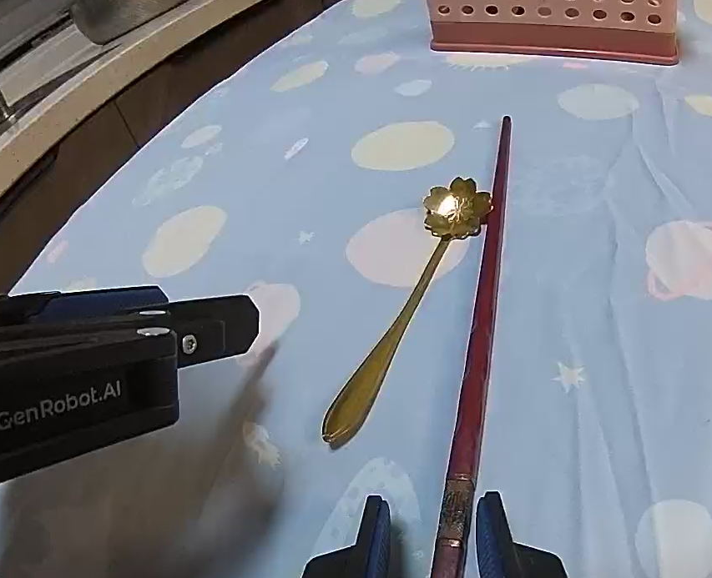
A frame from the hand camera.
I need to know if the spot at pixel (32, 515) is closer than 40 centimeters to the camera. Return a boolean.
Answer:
True
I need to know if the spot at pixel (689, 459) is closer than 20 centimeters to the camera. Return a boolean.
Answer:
True
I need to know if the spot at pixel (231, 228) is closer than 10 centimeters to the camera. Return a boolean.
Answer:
False
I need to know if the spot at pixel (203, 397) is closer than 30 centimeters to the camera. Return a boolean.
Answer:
True
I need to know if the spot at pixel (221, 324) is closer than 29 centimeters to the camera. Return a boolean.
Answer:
True
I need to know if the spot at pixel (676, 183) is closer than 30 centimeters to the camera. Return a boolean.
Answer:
True
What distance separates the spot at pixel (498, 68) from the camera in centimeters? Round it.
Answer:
31
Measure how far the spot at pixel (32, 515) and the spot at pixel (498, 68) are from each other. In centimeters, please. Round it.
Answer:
35
